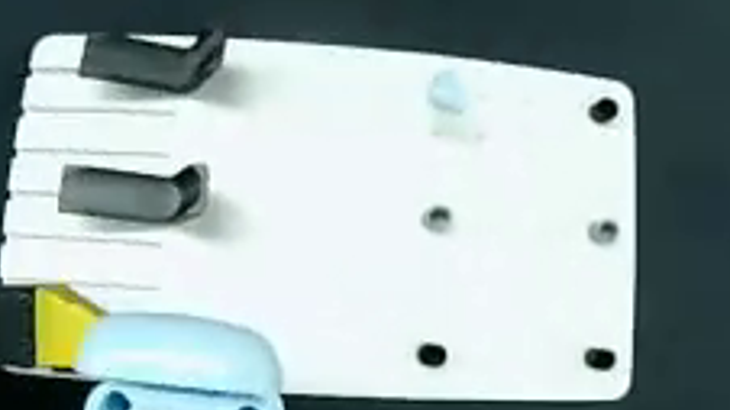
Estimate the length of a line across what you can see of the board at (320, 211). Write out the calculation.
True size ≈ 15.9 cm
Endpoints: (312, 396), (328, 48)
Apparent size = √((328 − 312)² + (396 − 48)²) = 348 px
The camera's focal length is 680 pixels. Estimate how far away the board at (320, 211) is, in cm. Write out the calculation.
Depth = focal length × true size / apparent size = 680 × 15.9 / 348 = 31.1 cm
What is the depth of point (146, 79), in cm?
26.8
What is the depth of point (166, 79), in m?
0.27
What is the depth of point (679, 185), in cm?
34.0
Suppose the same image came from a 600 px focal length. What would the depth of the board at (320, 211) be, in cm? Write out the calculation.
Depth = focal length × true size / apparent size = 600 × 15.9 / 348 = 27.4 cm
